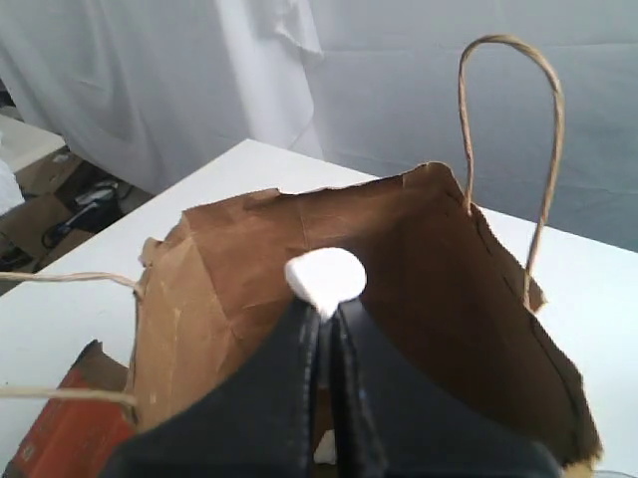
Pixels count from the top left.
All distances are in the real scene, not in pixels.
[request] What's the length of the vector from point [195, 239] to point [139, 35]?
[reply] Going straight from point [195, 239] to point [139, 35] covers 1.27 meters.
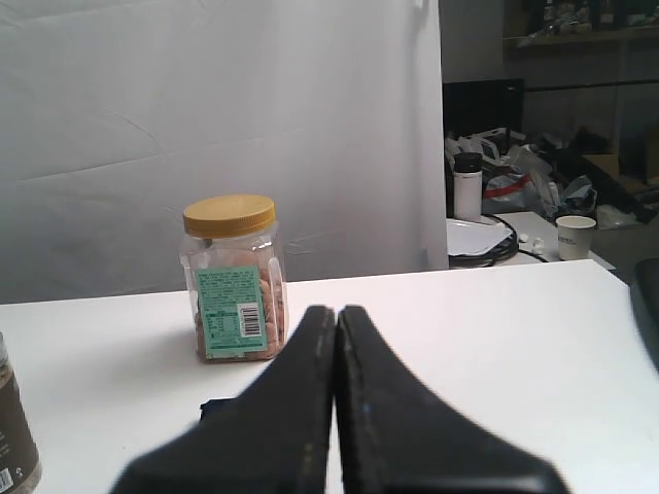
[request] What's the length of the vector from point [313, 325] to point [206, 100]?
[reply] Going straight from point [313, 325] to point [206, 100] covers 0.86 meters.
